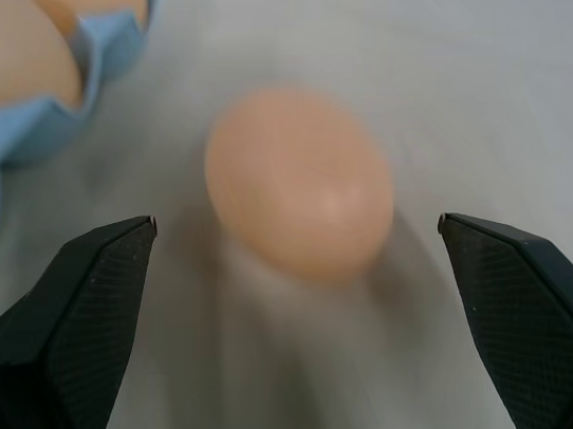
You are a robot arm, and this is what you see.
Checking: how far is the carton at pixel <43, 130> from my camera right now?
It's roughly 0.117 m from the lens.
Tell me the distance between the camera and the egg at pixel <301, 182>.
Close to 0.103 m.
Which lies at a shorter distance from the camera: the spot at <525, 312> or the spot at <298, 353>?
The spot at <525, 312> is closer to the camera.
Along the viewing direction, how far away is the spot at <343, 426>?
The camera is 0.095 m from the spot at <343, 426>.
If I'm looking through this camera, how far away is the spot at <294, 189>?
Maybe 0.104 m.
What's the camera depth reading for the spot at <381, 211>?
It's roughly 0.110 m from the lens.
